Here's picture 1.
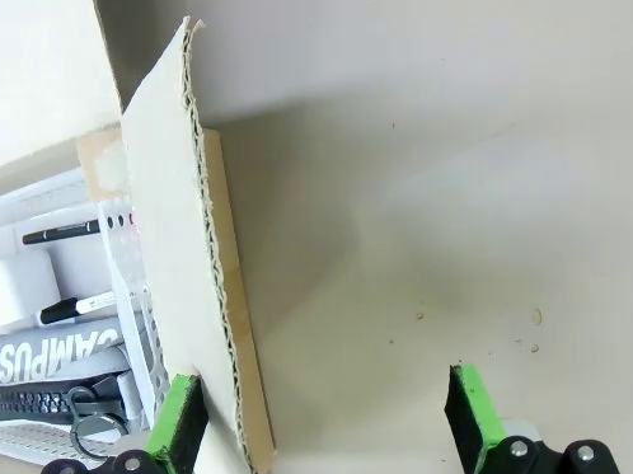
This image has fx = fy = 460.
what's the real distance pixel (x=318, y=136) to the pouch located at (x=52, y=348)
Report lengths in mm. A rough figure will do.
243
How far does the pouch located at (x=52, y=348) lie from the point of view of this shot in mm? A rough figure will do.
294
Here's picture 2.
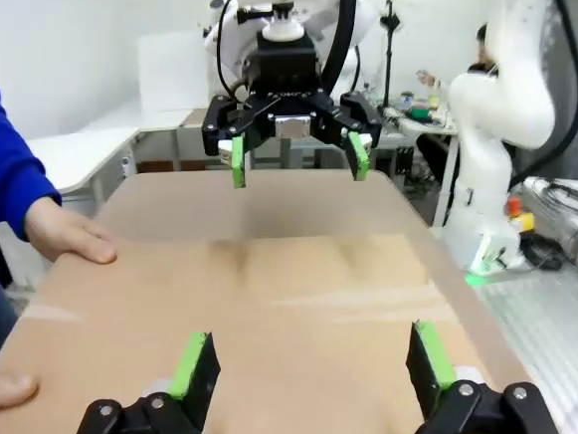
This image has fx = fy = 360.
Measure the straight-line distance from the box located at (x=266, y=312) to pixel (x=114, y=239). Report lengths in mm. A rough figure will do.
184
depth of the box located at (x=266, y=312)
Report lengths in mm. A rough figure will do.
256
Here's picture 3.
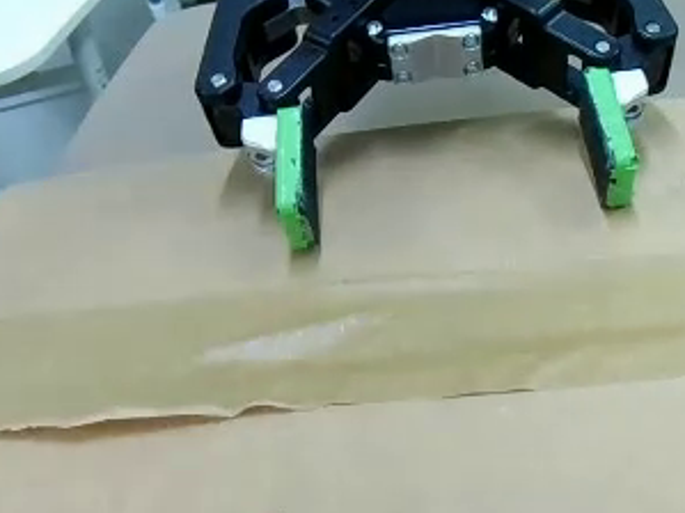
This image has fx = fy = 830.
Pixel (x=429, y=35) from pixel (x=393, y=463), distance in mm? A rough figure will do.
142
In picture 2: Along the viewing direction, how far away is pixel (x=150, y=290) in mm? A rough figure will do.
273
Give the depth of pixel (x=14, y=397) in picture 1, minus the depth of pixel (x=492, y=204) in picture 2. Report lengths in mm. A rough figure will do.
-346
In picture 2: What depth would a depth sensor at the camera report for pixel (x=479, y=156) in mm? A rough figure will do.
616
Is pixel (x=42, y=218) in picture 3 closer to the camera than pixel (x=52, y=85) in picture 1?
no
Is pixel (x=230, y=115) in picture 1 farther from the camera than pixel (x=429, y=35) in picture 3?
yes
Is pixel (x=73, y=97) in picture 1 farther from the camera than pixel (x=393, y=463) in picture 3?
yes
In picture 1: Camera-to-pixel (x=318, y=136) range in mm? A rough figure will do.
289
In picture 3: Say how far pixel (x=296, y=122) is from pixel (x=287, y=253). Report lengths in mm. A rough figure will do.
39
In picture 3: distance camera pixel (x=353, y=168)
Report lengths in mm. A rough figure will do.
279
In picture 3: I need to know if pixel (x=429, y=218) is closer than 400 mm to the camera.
yes
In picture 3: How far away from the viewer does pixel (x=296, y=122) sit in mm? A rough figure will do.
243
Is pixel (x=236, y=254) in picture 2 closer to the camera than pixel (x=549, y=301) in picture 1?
no
